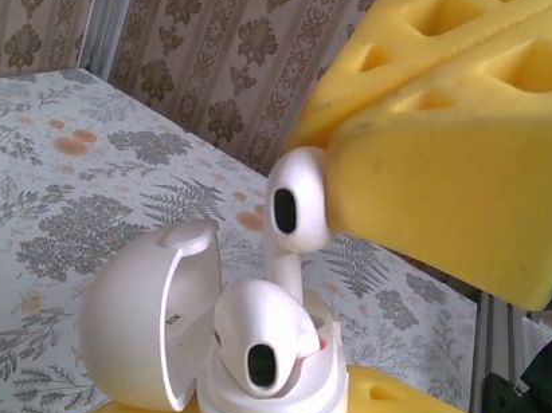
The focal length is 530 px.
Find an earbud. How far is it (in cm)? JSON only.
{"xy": [265, 330], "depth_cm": 6.5}
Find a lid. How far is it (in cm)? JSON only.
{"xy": [145, 319], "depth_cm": 6.4}
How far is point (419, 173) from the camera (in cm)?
7.0
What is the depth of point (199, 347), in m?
0.074
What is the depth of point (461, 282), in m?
0.774
